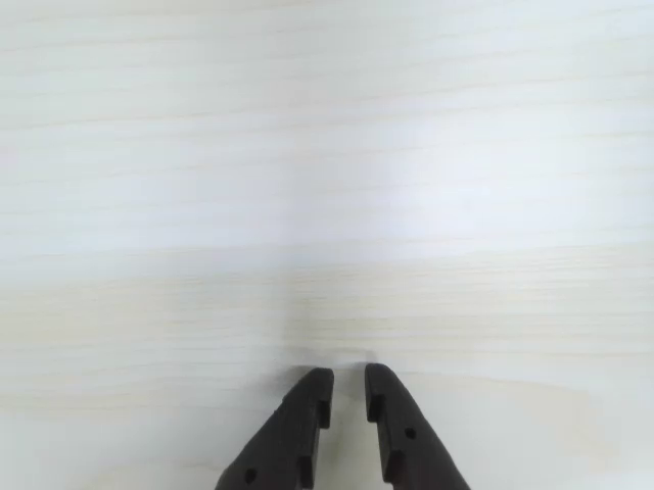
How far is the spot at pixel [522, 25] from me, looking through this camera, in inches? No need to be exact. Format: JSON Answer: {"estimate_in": 5}
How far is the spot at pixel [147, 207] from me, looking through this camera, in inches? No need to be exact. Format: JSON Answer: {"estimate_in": 5}
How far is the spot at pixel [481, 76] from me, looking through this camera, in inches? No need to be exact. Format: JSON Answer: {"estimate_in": 5}
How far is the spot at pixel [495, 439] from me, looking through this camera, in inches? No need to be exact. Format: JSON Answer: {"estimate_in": 5}
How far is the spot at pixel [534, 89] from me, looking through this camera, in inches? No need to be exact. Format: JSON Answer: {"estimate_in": 5}
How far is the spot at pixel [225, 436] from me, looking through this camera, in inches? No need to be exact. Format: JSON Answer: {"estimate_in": 5}
